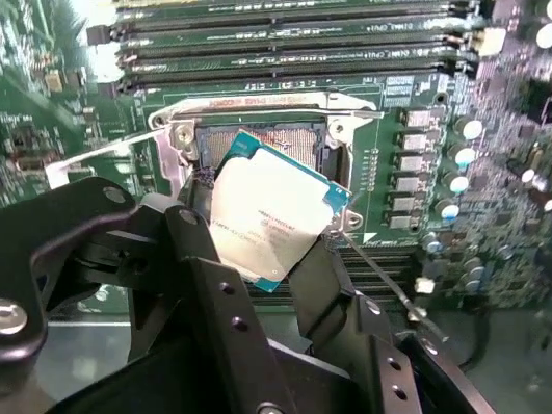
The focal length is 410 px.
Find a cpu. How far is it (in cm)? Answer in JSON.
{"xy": [272, 213], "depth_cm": 15.0}
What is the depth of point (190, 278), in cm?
8.9
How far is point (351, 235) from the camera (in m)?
0.218
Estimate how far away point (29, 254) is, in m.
0.077
